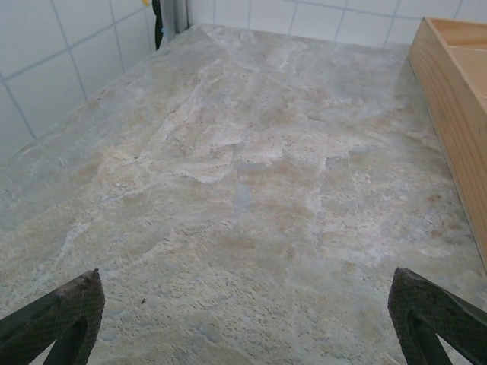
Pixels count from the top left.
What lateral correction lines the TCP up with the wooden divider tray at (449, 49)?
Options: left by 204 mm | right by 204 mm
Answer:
right by 204 mm
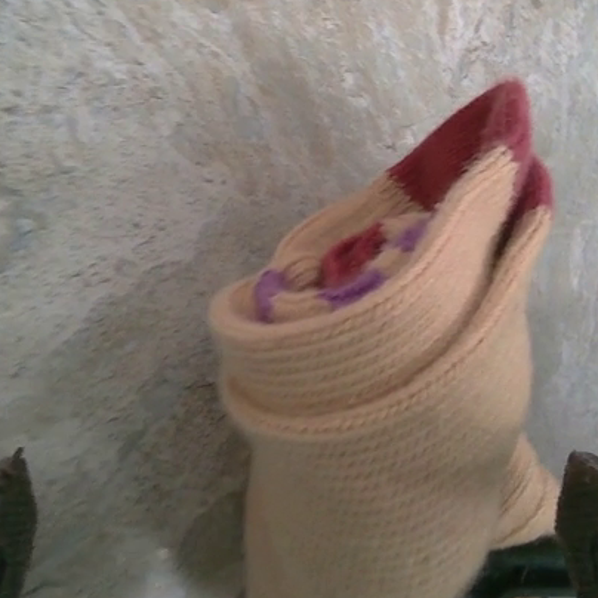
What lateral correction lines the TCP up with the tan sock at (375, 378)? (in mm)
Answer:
right by 11 mm
